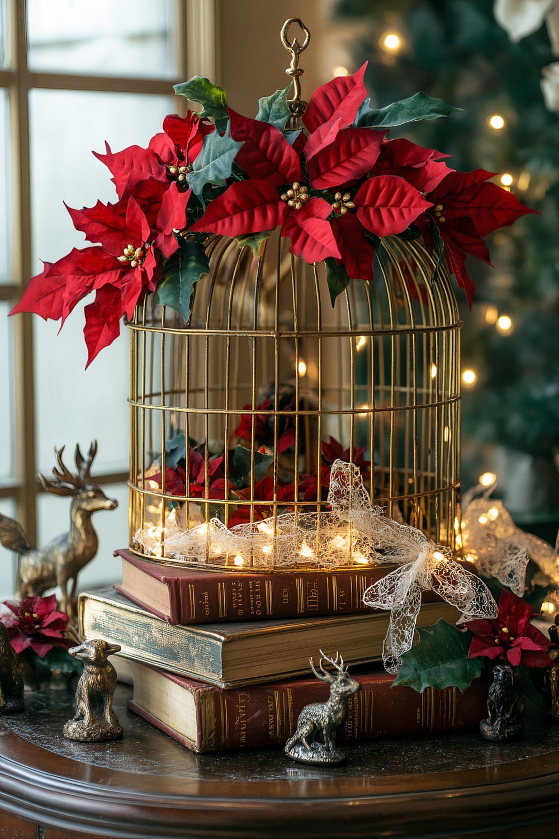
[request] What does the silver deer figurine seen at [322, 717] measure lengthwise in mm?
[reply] 81 millimetres
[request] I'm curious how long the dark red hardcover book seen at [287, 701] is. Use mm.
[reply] 271 millimetres
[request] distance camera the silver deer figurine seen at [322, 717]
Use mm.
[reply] 1071 millimetres
